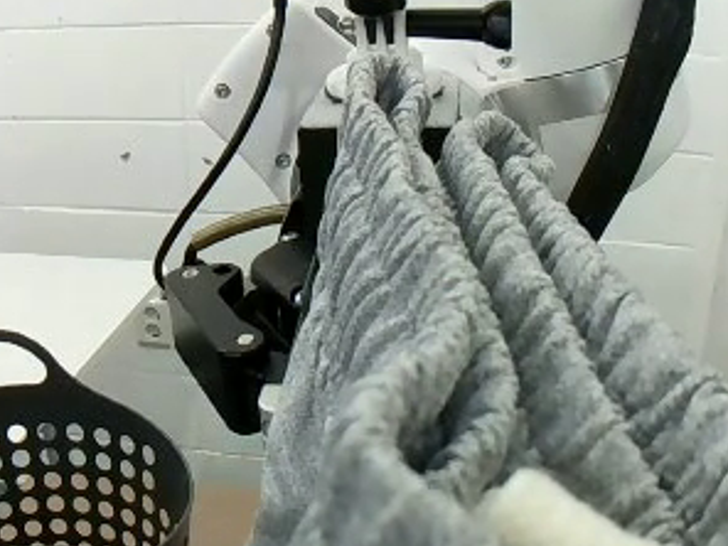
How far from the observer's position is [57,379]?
607mm

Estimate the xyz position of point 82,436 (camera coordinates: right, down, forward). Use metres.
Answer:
(-0.205, 0.117, 0.617)

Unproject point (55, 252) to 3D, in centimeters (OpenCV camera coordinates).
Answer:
(-67.7, -5.4, 188.0)

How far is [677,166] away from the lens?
1.68m

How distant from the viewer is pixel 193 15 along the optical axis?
173.4 cm

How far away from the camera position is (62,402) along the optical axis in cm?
61.1

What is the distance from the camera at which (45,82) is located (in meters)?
1.77

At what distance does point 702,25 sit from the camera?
61.69 inches

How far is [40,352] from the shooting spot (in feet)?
1.98

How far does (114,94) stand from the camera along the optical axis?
5.837 feet

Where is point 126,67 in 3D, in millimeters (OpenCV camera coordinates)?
(-484, -430, 1762)

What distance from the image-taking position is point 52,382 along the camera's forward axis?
0.61m
